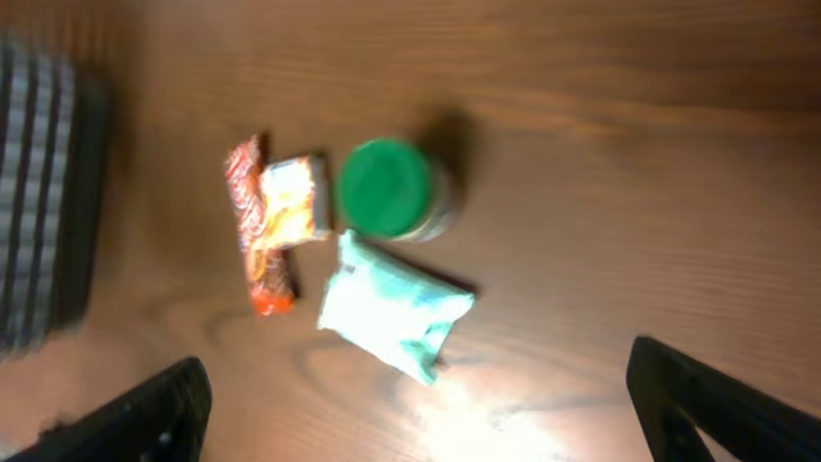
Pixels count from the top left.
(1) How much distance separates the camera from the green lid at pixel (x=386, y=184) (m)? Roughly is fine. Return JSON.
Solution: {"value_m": 0.27}
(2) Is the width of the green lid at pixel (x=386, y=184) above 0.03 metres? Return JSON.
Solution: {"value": true}
